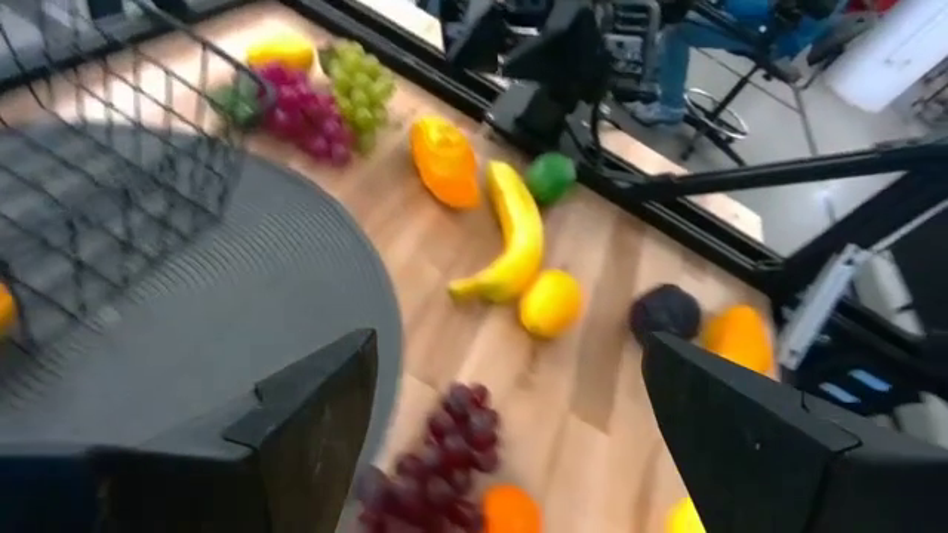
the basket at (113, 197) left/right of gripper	left
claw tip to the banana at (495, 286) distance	29.8 centimetres
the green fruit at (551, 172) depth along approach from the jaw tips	41.9 centimetres
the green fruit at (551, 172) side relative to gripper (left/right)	right
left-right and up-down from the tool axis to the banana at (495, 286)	right by 0.4 centimetres / down by 9.6 centimetres
